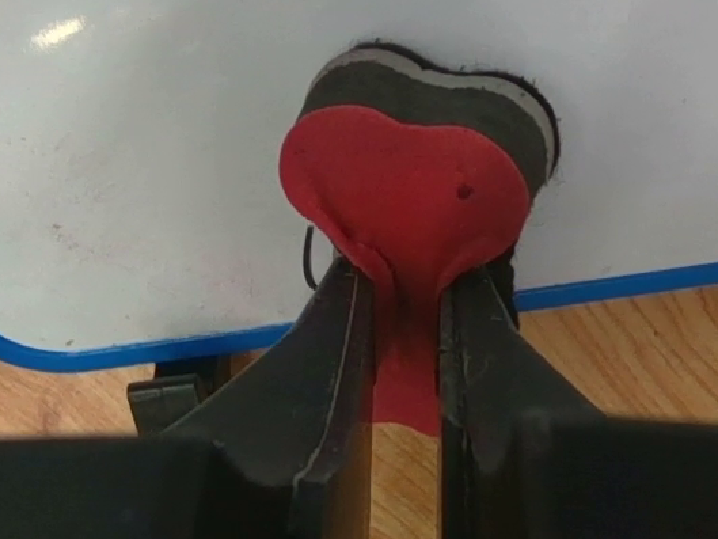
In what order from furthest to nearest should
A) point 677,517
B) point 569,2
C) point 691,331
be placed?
point 691,331 → point 569,2 → point 677,517

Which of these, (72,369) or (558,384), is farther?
(72,369)

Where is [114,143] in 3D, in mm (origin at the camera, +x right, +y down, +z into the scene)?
(-40, -21, 145)

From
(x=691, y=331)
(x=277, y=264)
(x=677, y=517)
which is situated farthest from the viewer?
(x=691, y=331)

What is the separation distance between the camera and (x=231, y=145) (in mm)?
147

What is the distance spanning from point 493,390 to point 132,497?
0.188 feet

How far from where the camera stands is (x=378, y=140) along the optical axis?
0.12 m

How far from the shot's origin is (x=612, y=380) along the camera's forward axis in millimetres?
195

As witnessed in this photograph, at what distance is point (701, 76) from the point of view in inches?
5.40

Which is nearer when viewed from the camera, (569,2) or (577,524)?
(577,524)

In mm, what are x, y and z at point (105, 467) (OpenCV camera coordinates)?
(-10, 8, 36)

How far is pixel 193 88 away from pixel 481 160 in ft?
0.17

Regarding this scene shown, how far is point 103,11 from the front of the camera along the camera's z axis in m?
0.13

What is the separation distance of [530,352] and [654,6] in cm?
6.2

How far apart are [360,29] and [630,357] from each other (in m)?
0.10

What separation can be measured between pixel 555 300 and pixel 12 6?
0.11 metres

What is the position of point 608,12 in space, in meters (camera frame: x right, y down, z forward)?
(0.038, -0.039, 0.129)

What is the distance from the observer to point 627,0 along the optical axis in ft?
0.42

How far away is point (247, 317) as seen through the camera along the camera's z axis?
17.4 cm

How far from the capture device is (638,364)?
0.638 ft

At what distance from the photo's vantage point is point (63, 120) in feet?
0.46

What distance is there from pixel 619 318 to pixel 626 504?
0.17 m
